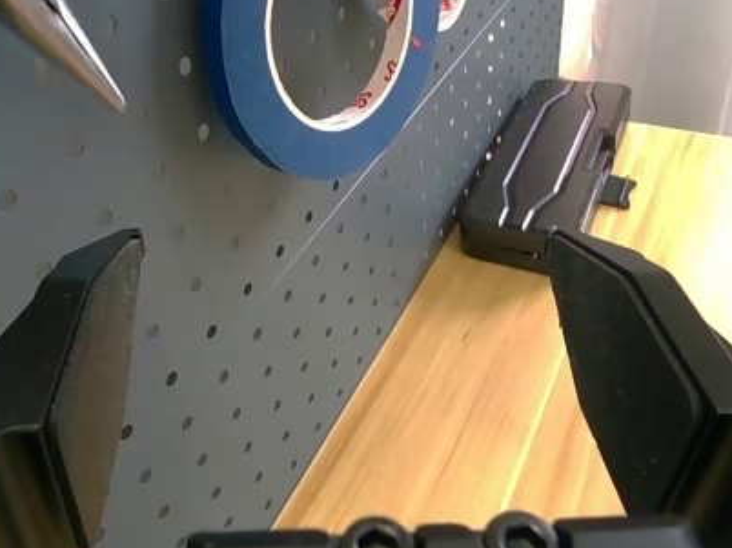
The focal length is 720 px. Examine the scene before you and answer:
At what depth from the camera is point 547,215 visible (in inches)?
20.33

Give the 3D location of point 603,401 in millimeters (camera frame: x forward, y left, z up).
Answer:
(112, -36, -19)

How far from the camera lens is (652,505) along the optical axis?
0.097 metres

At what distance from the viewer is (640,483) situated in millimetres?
101

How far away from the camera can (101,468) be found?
95 millimetres

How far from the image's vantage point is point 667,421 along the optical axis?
0.307 ft

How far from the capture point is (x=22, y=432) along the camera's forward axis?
74 mm

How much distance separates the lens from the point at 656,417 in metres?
0.097

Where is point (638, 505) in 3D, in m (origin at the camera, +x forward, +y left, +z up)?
(0.101, -0.037, -0.032)

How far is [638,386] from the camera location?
0.101 m

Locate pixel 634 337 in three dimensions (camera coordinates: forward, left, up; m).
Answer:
(0.103, -0.037, -0.009)

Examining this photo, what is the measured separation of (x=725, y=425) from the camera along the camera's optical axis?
0.280ft
